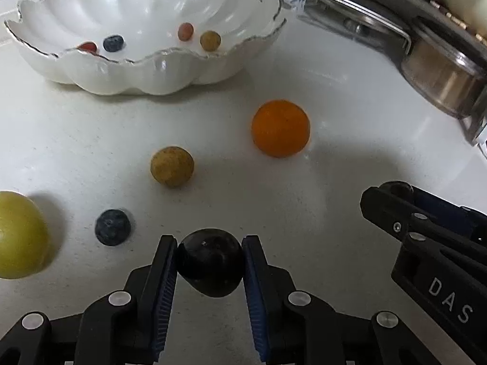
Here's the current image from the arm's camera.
The speckled yellow fruit at (173, 162), as compared with the green fruit at (11, 240), is found further to the right in the image.
Pushing the speckled yellow fruit at (173, 162) to the green fruit at (11, 240) moves it, in depth from the camera, closer
toward the white scalloped bowl at (139, 5), the camera-relative depth direction for the speckled yellow fruit at (173, 162): farther
The answer for where the white scalloped bowl at (139, 5) is vertically in the image relative to the speckled yellow fruit at (173, 162) is up.
